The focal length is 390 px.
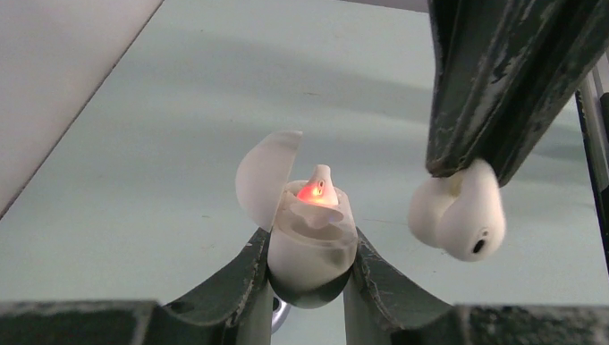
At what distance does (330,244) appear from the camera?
99 millimetres

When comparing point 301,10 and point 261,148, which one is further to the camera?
point 301,10

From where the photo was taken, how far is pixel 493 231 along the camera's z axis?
74 millimetres

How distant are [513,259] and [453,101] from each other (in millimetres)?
417

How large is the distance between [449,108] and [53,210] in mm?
518

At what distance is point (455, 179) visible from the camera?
0.08m

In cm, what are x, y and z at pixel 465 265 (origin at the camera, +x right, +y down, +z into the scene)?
(18.2, 10.4, 42.4)

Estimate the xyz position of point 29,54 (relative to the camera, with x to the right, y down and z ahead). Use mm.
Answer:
(-333, -143, 479)

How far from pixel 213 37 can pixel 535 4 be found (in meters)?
0.65

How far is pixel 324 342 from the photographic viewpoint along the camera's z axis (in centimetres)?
38.0

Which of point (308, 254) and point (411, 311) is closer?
point (411, 311)

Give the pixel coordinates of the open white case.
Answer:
(311, 241)

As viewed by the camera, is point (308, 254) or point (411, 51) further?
point (411, 51)

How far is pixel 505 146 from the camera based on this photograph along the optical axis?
0.08 metres

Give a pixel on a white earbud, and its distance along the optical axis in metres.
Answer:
[459,214], 0.077 metres

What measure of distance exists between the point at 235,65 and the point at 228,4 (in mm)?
169

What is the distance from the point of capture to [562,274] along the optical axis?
41.5 centimetres

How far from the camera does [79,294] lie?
414 mm

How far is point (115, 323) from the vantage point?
33 mm
